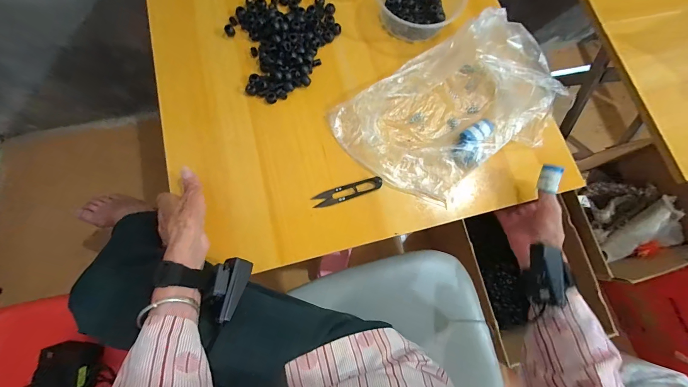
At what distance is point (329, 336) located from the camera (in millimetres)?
355

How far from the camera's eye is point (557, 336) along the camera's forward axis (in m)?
0.336

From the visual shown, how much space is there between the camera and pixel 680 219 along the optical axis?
754 millimetres

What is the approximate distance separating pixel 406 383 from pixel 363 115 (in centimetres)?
35.4

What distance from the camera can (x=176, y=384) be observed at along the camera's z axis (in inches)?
10.21

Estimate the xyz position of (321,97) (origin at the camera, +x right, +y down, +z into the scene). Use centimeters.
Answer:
(-3.6, -15.2, 46.7)

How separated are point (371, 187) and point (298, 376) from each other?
0.830 feet

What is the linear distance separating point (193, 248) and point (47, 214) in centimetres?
96.1

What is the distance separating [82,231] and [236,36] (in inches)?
36.46

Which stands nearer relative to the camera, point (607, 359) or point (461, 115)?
point (607, 359)

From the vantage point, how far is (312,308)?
402mm

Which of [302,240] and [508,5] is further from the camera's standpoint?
[508,5]

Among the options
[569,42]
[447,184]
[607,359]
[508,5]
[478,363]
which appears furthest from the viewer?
[569,42]

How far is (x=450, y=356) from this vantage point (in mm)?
491

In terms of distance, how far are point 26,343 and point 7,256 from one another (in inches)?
21.10

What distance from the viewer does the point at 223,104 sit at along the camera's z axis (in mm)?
463

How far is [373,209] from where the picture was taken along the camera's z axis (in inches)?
16.75

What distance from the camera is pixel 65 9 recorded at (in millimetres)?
639

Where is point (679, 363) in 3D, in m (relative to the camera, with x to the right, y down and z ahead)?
(0.856, 0.434, 0.754)

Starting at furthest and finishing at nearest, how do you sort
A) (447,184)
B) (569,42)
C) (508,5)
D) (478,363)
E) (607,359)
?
(569,42), (508,5), (478,363), (447,184), (607,359)

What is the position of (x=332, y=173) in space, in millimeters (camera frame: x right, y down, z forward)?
(-16, -29, 434)

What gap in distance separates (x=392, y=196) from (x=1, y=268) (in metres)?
1.153
